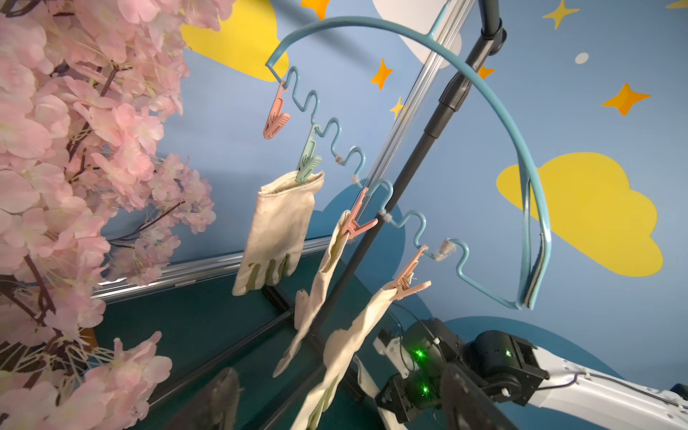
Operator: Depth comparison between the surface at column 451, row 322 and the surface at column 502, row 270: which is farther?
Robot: I think the surface at column 451, row 322.
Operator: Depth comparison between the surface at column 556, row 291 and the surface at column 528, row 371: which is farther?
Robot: I think the surface at column 556, row 291.
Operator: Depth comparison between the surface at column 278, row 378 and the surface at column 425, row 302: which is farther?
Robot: I think the surface at column 425, row 302.
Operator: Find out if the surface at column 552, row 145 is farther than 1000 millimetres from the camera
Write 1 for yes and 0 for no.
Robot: 0
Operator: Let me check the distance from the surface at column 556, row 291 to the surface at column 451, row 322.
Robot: They're about 296 millimetres apart.
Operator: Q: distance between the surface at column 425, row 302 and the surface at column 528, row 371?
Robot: Estimated: 547 millimetres.
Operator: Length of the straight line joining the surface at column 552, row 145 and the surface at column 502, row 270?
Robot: About 320 millimetres, straight-line.
